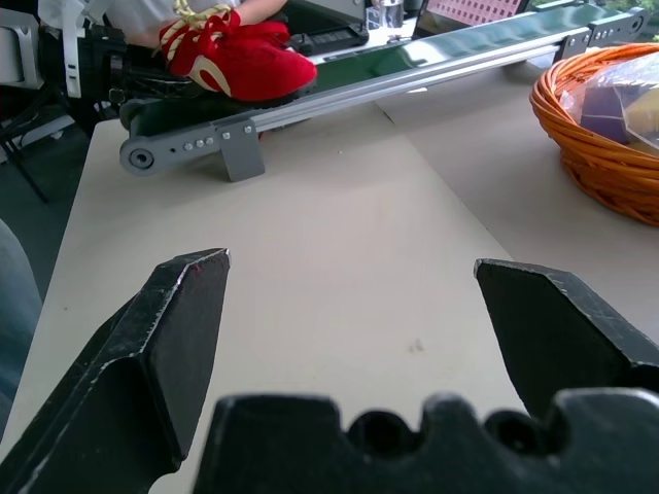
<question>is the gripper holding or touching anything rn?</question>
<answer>No, the jaws are open with nothing between them.</answer>
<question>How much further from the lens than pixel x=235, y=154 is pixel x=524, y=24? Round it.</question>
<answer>8 centimeters.</answer>
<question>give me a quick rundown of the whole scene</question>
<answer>The camera looks over a pale table between two open black gripper jaws. A green conveyor belt runs across the back with a red soft item on its left end, and an orange woven basket sits off to the right. The middle of the table is clear.</answer>
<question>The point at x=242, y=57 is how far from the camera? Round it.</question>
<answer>37 centimeters.</answer>
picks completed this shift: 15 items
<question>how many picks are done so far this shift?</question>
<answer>15 items</answer>
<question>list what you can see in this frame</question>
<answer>A pale tabletop, a green conveyor belt with a metal frame, a red plush-looking item with yellow cord, an orange woven basket with plastic-wrapped contents, and black gripper jaws.</answer>
